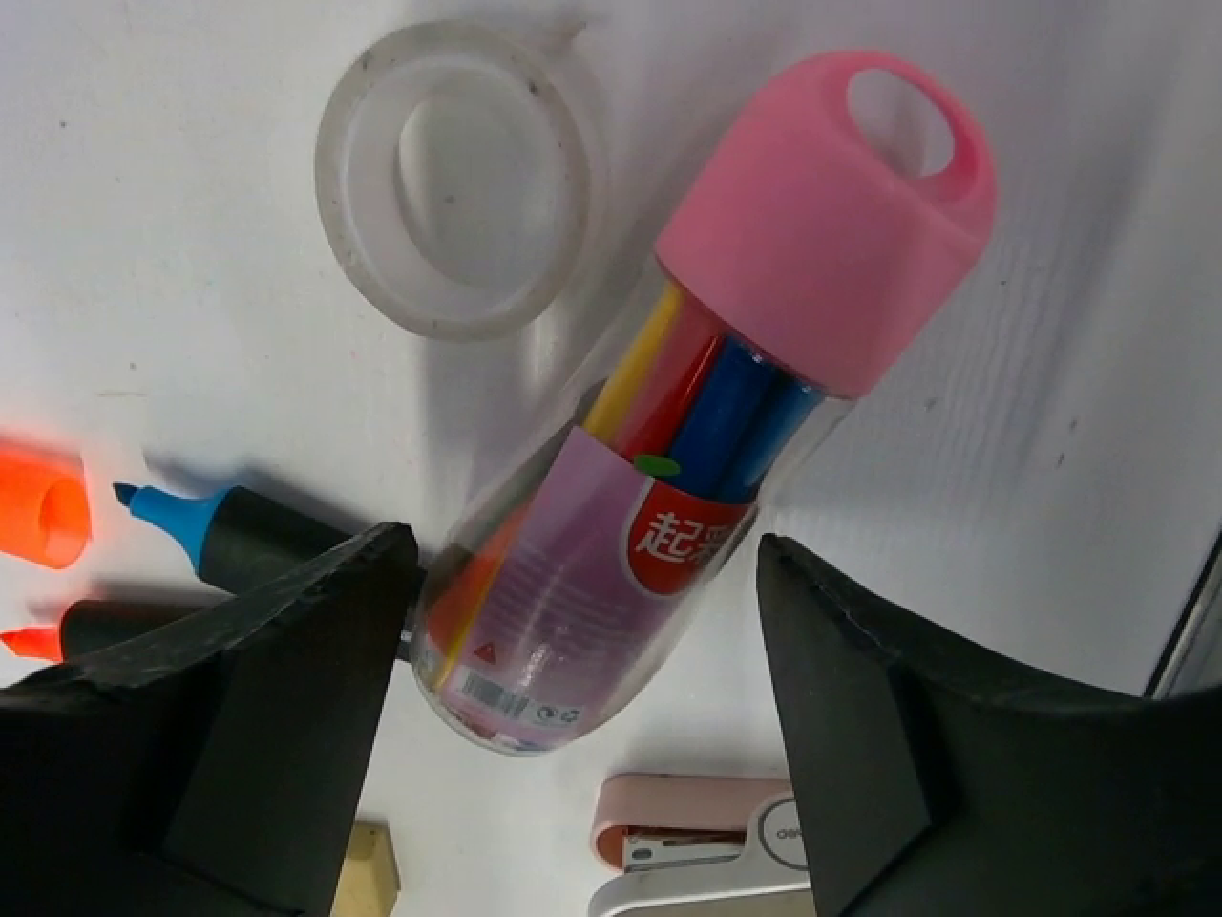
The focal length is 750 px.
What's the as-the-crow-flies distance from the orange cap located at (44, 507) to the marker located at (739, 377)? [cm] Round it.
~18cm

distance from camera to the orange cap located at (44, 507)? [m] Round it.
~0.19m

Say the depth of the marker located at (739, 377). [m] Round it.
~0.11m

